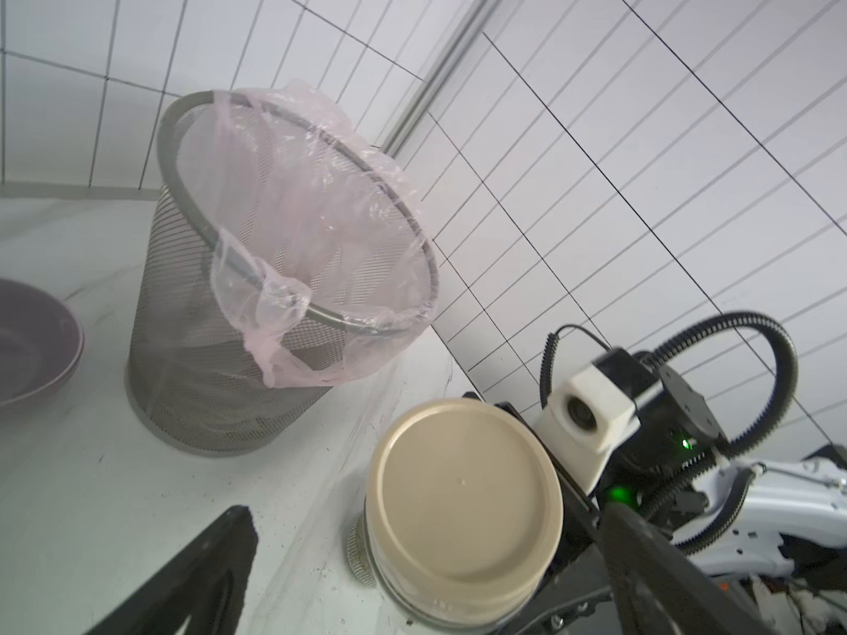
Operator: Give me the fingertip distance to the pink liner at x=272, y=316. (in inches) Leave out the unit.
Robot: 5.8
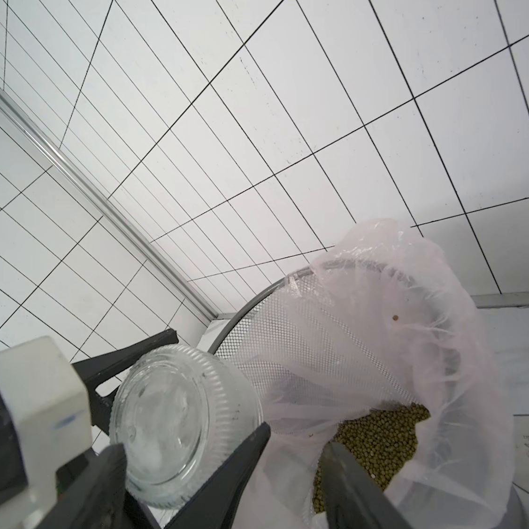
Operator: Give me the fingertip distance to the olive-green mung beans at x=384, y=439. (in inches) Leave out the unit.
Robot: 14.0
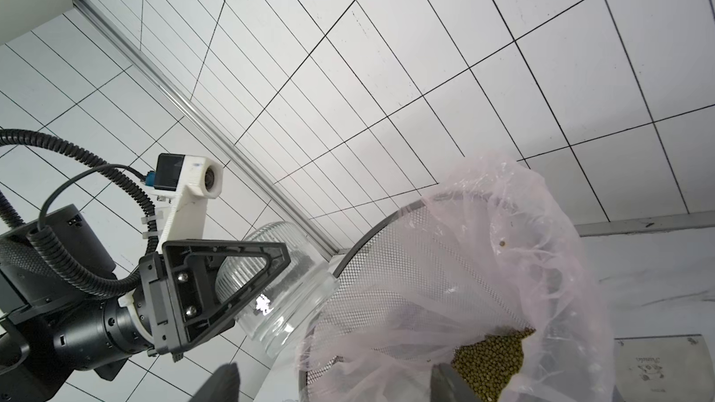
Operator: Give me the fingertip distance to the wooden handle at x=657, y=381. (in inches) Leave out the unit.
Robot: 16.4
